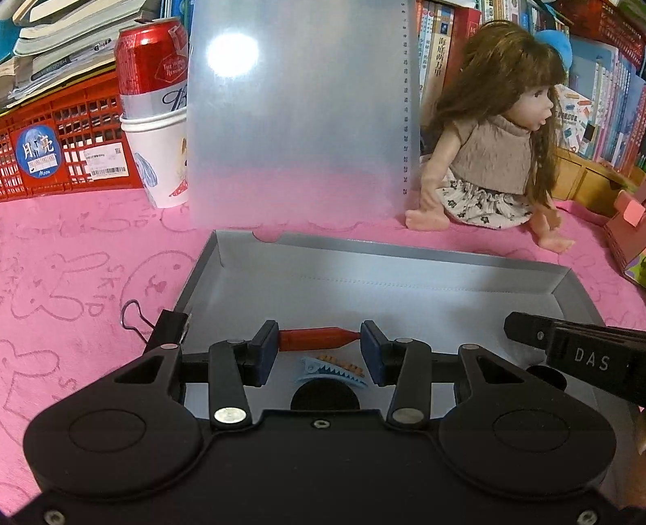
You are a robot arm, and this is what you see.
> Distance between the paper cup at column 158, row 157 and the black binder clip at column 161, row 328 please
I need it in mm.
The 3D distance between the paper cup at column 158, row 157 and the black binder clip at column 161, row 328 comes to 173 millimeters.
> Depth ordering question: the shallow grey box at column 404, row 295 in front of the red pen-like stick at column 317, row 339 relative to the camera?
No.
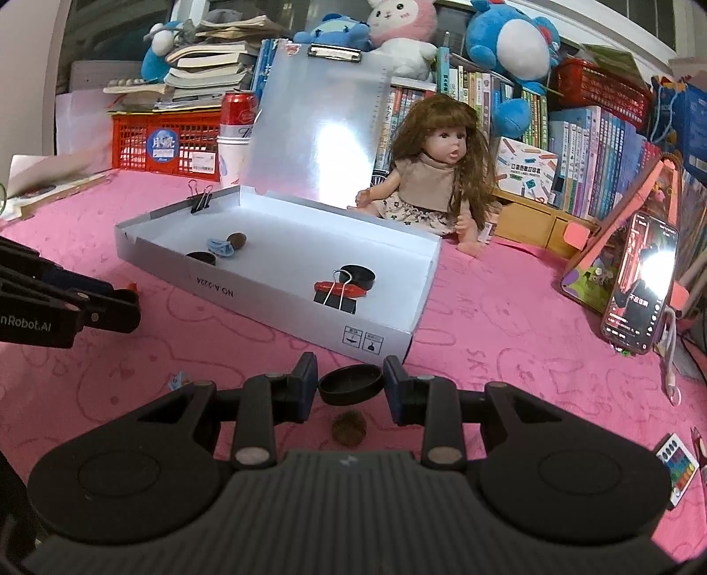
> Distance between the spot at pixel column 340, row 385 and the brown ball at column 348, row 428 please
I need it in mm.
The 3D distance between the spot at pixel column 340, row 385 and the brown ball at column 348, row 428 comes to 37 millimeters.
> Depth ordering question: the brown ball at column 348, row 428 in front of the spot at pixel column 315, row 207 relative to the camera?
Yes.
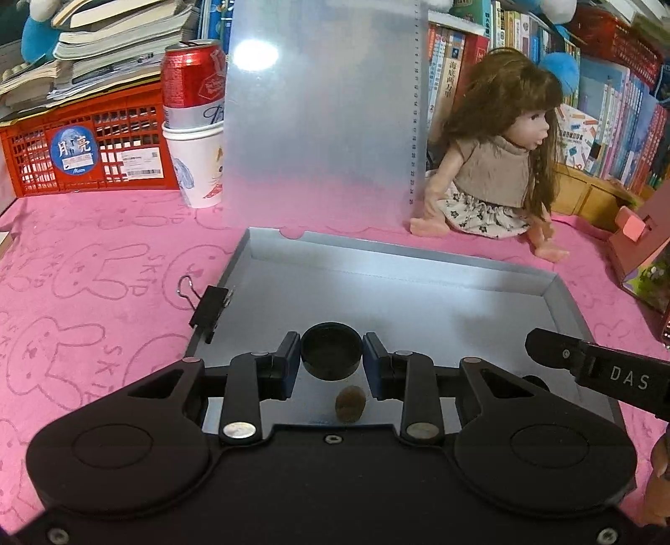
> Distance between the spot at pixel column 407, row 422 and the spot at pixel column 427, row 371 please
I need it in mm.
The 3D distance between the spot at pixel column 407, row 422 and the spot at pixel column 427, row 371 comes to 27 millimeters.
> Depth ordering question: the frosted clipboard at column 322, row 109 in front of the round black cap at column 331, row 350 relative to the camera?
No.
